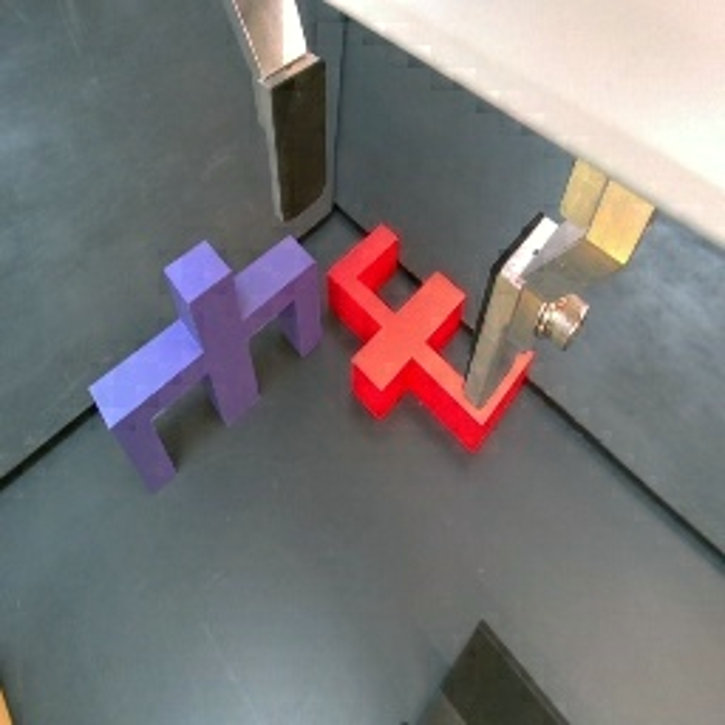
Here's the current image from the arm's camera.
Query: distance camera the grey floor at (341, 567)
Result: Roughly 285 mm.
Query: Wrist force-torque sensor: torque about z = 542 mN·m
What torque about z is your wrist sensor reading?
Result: My wrist sensor reads a torque of 542 mN·m about z.
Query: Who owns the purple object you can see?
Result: I can't tell who owns it from the picture.
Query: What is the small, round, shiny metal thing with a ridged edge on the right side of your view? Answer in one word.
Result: Screw
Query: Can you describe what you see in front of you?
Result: A purple block shape and a red block shape sit in the corner of a dark grey bin, with metal gripper fingers reaching in from above.
